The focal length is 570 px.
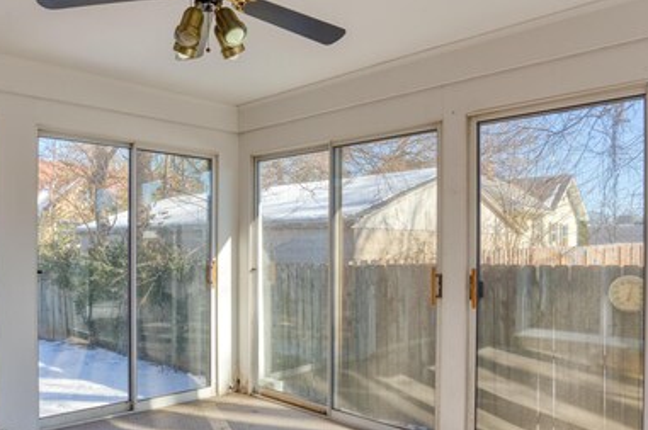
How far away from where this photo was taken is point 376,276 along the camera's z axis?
4.00 m

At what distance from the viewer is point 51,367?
3.75 metres

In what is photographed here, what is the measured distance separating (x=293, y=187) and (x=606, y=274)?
2.34 m

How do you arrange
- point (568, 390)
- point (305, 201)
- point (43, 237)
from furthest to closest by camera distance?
point (305, 201) → point (43, 237) → point (568, 390)

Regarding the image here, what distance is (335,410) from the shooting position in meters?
4.15

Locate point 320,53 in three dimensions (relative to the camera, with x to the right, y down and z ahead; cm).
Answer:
(-3, -99, 359)

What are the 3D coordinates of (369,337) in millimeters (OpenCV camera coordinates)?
(318, 873, 4020)

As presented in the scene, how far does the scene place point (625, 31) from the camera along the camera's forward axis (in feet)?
9.58

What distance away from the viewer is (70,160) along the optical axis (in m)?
3.90

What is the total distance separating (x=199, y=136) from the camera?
15.2 ft

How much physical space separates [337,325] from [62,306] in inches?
78.1

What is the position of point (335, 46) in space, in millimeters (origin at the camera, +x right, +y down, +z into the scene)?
(61, -998, 3481)

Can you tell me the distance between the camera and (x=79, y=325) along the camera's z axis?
3889mm

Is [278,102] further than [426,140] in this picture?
Yes

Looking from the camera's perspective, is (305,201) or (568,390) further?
(305,201)

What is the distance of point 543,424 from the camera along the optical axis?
10.5ft

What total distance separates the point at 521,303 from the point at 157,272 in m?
2.65

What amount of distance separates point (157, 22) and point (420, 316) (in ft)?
7.80

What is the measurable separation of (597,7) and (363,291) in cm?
218

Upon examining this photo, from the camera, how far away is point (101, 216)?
404cm

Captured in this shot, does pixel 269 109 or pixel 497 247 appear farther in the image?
pixel 269 109

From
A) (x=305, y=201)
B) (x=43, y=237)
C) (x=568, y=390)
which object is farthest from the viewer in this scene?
(x=305, y=201)

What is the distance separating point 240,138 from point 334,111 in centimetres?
108
